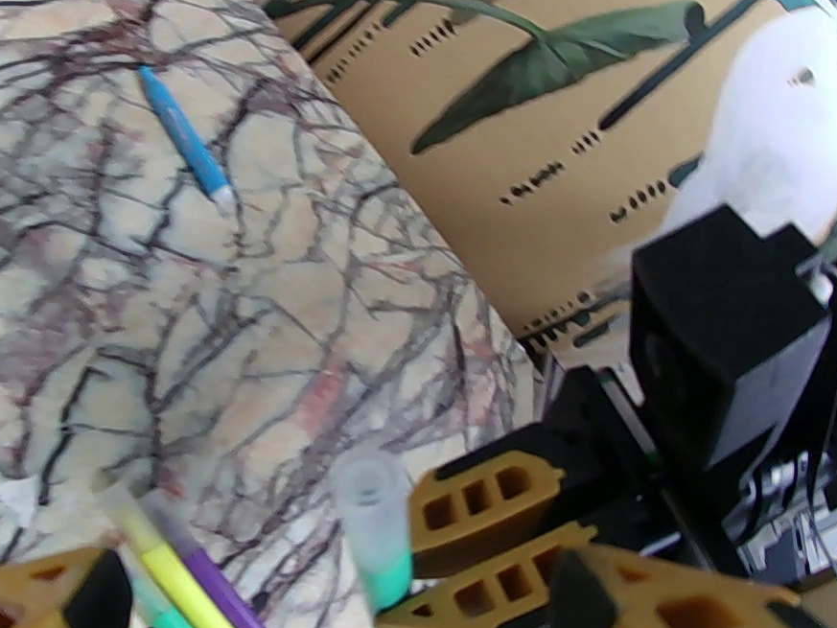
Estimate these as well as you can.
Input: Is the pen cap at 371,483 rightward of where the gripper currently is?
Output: yes
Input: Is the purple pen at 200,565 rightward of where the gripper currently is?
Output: no
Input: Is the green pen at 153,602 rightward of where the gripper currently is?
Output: no
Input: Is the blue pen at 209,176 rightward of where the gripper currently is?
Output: no
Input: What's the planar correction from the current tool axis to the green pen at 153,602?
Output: 76 millimetres to the left / 166 millimetres down
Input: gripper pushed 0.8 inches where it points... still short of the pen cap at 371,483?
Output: yes
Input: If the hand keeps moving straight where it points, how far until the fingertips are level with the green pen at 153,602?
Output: 97 millimetres
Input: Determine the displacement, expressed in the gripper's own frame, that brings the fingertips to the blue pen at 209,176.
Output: 70 millimetres to the left / 58 millimetres down / 353 millimetres forward
